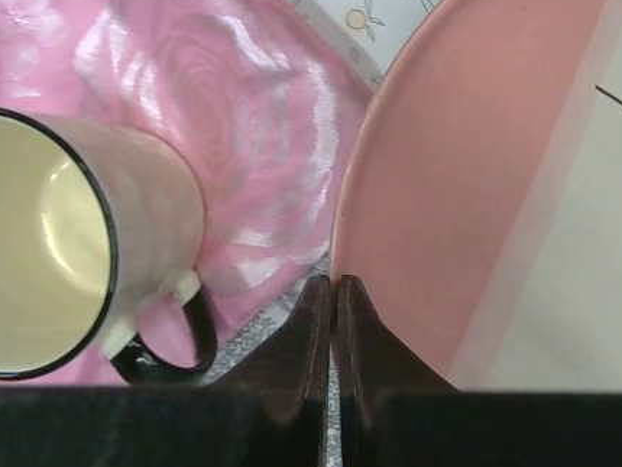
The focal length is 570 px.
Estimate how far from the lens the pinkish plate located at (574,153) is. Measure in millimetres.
Maybe 162 millimetres.
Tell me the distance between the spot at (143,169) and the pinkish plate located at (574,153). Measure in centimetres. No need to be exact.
It's about 15 centimetres.
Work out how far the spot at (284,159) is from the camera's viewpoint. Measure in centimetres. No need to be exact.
I'd estimate 23 centimetres.
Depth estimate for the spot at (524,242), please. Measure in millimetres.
Roughly 166 millimetres.
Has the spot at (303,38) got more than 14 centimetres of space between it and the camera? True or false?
true
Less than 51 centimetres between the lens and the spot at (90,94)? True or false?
true
